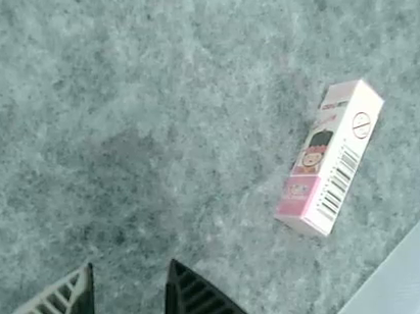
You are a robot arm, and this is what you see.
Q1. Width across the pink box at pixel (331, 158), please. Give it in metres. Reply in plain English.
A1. The real width of the pink box at pixel (331, 158) is roughly 0.025 metres.

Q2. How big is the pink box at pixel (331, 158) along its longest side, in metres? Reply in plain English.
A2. The estimated length of the pink box at pixel (331, 158) is 0.072 metres.

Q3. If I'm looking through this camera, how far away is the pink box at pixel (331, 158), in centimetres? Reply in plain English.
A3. The distance from the camera to the pink box at pixel (331, 158) is 19.9 centimetres.

